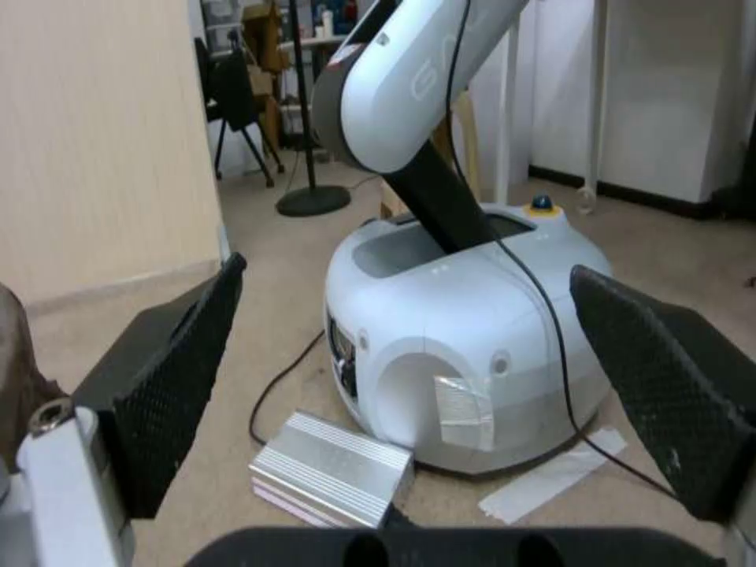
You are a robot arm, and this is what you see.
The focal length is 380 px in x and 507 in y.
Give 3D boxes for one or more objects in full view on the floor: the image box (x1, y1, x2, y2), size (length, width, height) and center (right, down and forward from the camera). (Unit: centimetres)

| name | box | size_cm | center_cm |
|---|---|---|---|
| silver metal box | [250, 412, 413, 528] | [24.2, 11.8, 5.6] | [-7.3, 23.8, 61.7] |

